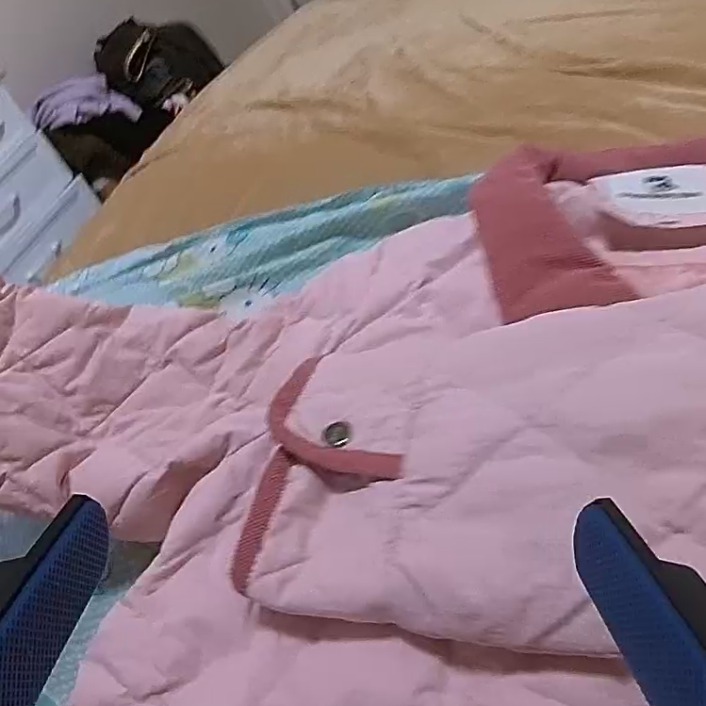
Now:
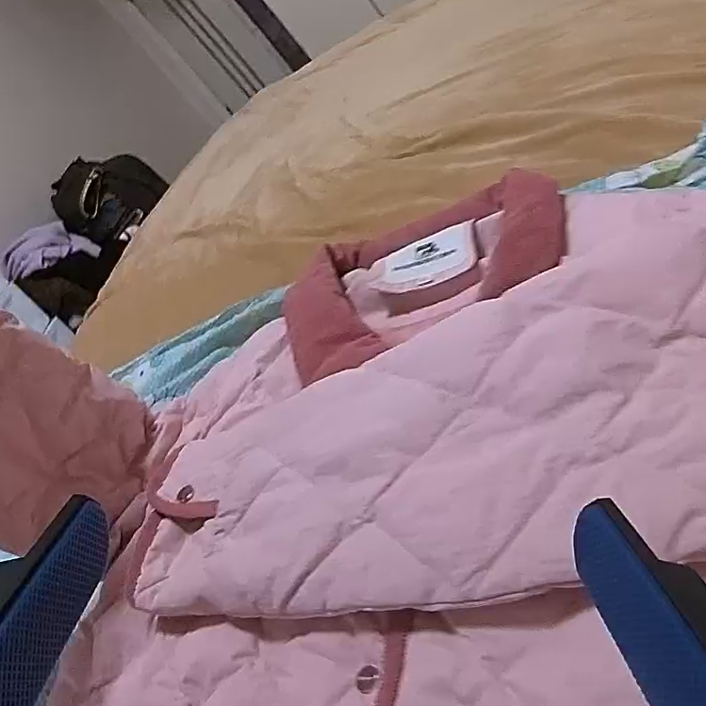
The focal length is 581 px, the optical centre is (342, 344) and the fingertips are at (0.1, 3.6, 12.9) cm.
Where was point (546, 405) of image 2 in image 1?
out of view
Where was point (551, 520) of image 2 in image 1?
out of view
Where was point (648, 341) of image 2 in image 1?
out of view
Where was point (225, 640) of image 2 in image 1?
[399, 665]
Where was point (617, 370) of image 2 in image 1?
out of view
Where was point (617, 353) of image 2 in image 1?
out of view
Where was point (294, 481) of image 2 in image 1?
[555, 453]
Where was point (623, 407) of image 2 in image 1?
out of view
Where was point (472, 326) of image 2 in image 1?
out of view
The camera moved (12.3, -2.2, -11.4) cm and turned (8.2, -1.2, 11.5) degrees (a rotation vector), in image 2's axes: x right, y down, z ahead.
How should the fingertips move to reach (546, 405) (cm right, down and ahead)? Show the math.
In image 1: out of view, so can't triangulate
Estimated depth ≈ 24.5 cm
Right of the camera ≈ 9.1 cm
Down from the camera ≈ 2.7 cm
Offset = (right, down, depth) − fingertips = (9.1, 2.7, 24.5) − (0.1, 3.6, 12.9) = (9.0, -0.9, 11.6) cm
Is that point where the fingertips would close? no
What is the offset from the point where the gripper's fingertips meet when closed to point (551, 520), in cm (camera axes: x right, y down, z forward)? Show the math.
In image 1: out of view, so can't triangulate
Estimated depth ≈ 20.7 cm
Right of the camera ≈ 8.1 cm
Down from the camera ≈ 6.8 cm
Offset = (right, down, depth) − fingertips = (8.1, 6.8, 20.7) − (0.1, 3.6, 12.9) = (8.0, 3.2, 7.8) cm
Is that point where the fingertips would close? no
